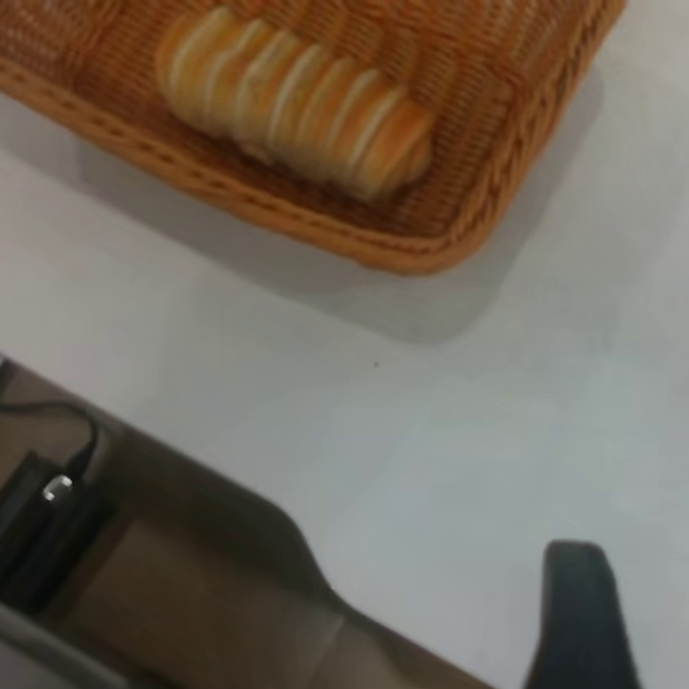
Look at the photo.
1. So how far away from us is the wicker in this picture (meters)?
0.500
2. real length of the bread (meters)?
0.143
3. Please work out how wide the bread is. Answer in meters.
0.062
